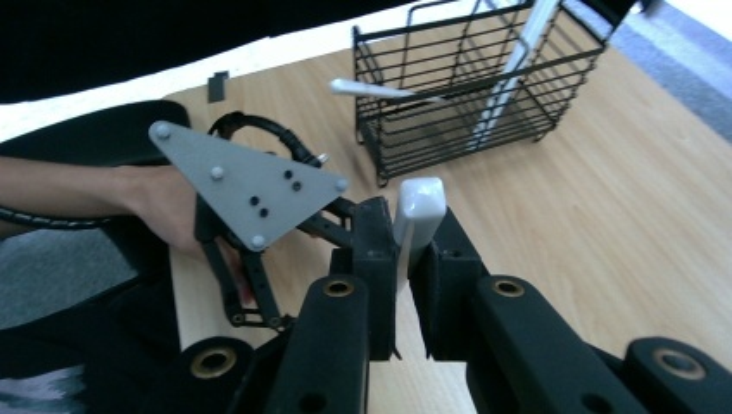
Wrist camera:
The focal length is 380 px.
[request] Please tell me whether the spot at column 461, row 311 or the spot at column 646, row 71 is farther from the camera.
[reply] the spot at column 646, row 71
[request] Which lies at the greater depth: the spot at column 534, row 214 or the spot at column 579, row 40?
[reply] the spot at column 579, row 40
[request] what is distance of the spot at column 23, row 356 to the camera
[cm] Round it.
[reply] 32 centimeters
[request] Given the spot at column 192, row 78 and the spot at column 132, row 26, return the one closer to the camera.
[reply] the spot at column 132, row 26
